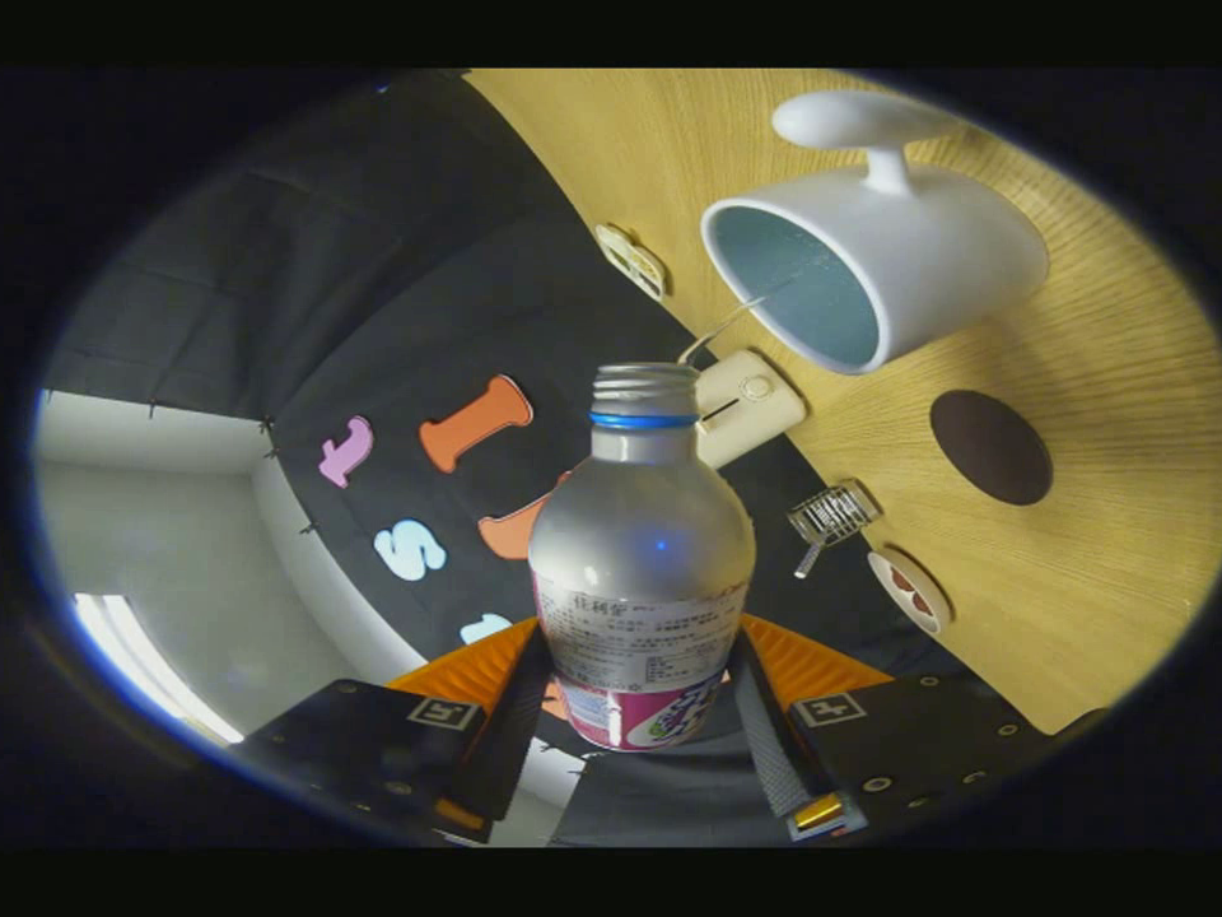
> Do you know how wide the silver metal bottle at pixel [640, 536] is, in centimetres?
roughly 6.1cm
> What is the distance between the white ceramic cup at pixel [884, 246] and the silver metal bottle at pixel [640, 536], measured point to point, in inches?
roughly 4.2in
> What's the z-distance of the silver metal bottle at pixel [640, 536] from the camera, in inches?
roughly 3.8in
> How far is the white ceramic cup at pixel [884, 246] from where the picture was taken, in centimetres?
roughly 7.6cm
